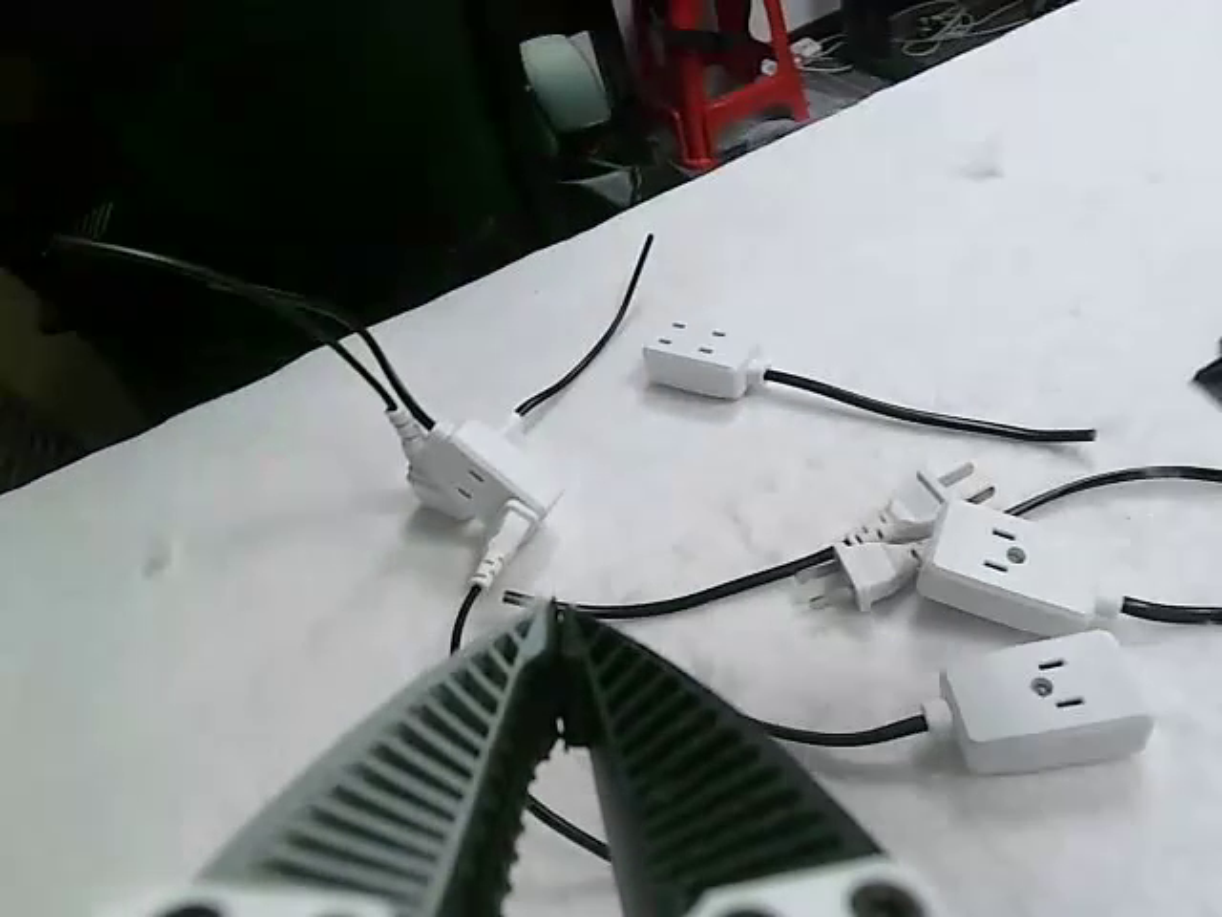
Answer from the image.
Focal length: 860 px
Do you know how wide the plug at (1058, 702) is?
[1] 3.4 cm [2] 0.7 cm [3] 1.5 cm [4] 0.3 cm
1
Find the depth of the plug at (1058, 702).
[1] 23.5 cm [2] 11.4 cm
1
